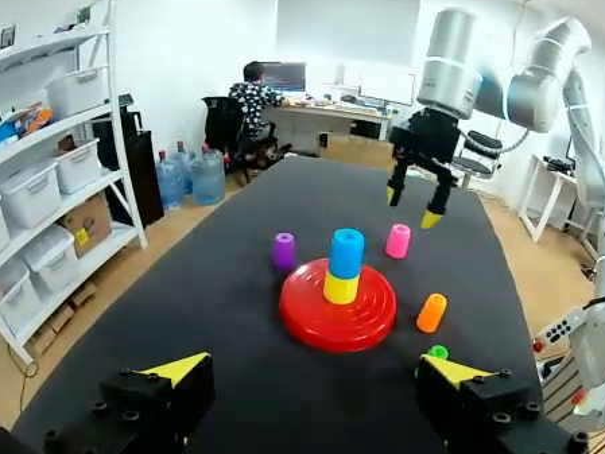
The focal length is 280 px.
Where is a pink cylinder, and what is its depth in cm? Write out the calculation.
Position in the image: (400, 235)
Opposite edges: (394, 258), (402, 225)
Span in the image = √((402 − 394)² + (258 − 225)²) = 34 px
Physical span ≈ 6.4 cm
Distance from the camera = focal length × physical span ÷ span in the image = 280 × 6.4 ÷ 34 = 52.7 cm
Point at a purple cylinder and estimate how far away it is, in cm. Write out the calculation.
Position in the image: (283, 243)
Opposite edges: (283, 233), (283, 270)
Span in the image = 270 − 233 = 37 px
Physical span ≈ 6.1 cm
Distance from the camera = focal length × physical span ÷ span in the image = 280 × 6.1 ÷ 37 = 46.2 cm
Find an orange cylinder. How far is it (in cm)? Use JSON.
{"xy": [430, 315], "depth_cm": 37.0}
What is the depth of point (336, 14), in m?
2.259
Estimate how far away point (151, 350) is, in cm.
32.0
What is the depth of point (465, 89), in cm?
32.7
